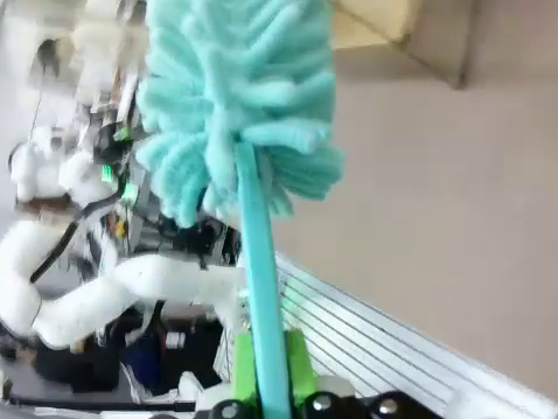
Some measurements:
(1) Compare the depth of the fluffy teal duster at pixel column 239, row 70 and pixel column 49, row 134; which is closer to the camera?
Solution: fluffy teal duster at pixel column 239, row 70
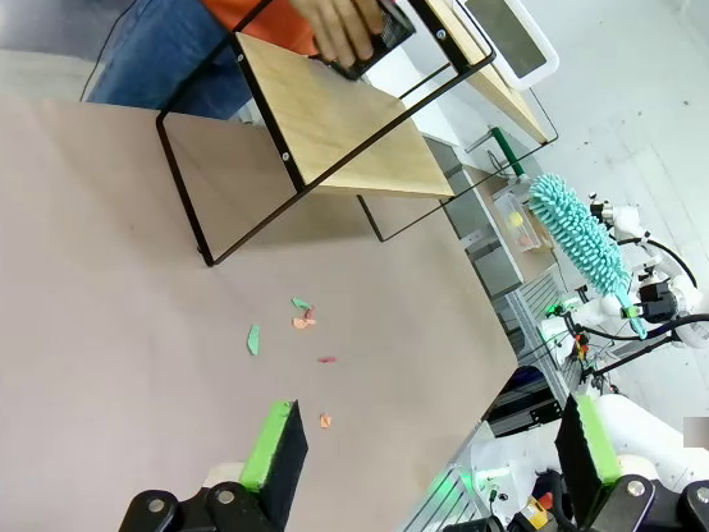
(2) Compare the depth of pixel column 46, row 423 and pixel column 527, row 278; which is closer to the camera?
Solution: pixel column 46, row 423
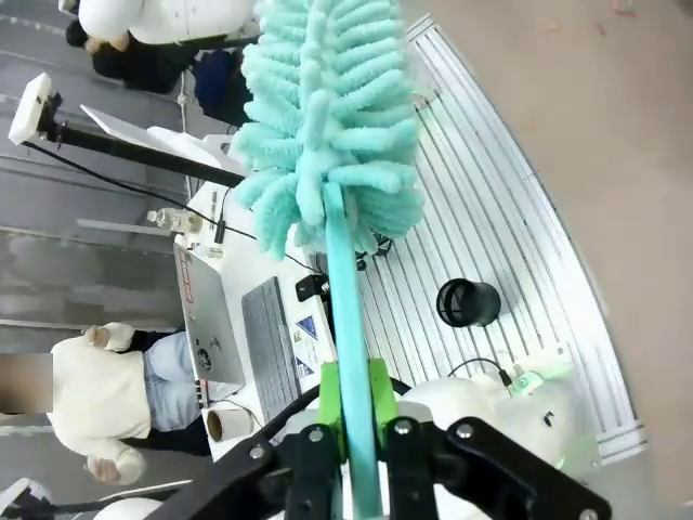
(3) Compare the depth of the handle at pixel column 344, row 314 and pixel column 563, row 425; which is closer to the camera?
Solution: handle at pixel column 344, row 314
